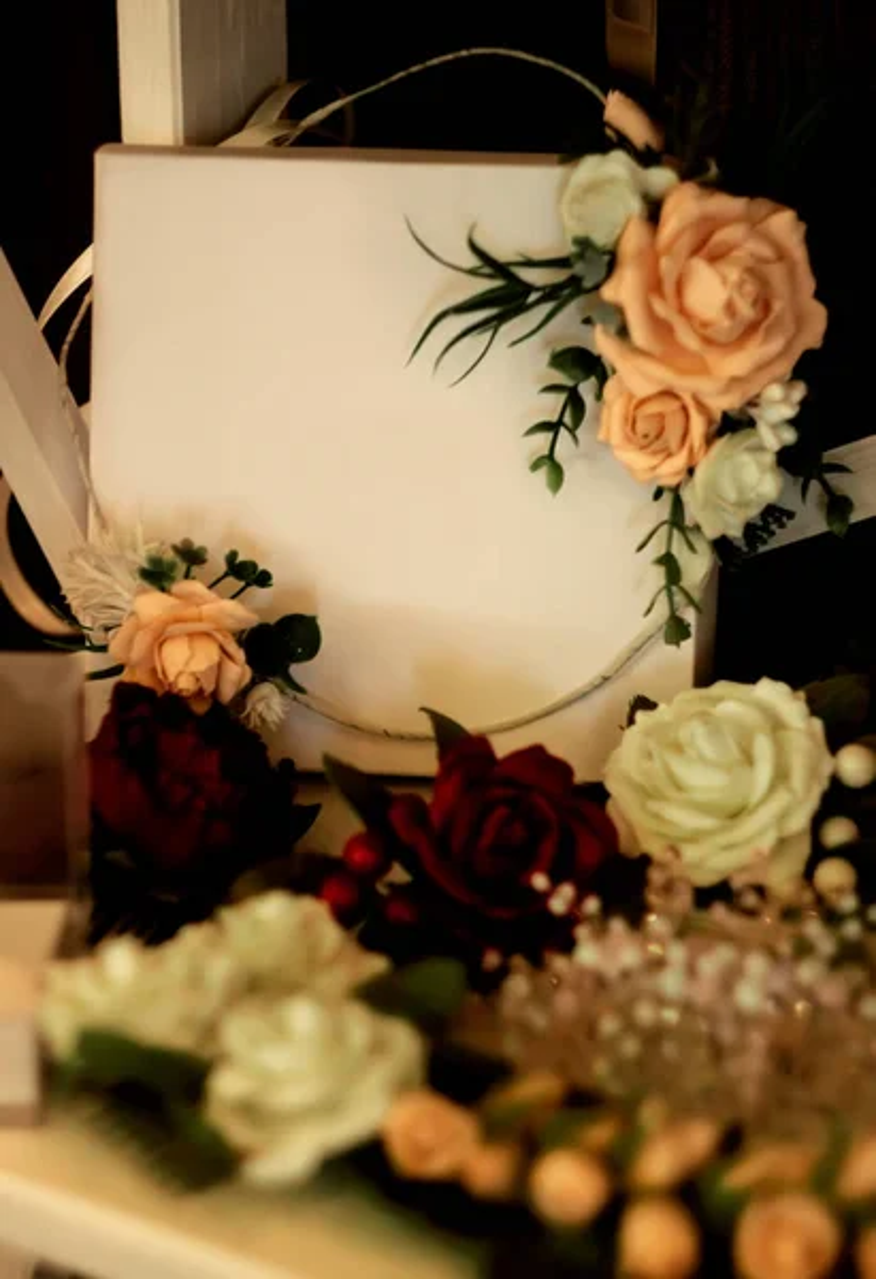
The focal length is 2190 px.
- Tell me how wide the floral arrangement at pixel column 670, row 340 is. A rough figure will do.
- 0.13 metres
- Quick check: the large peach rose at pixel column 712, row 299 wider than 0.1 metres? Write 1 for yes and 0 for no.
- 0
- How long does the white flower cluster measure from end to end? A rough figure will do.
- 0.10 metres
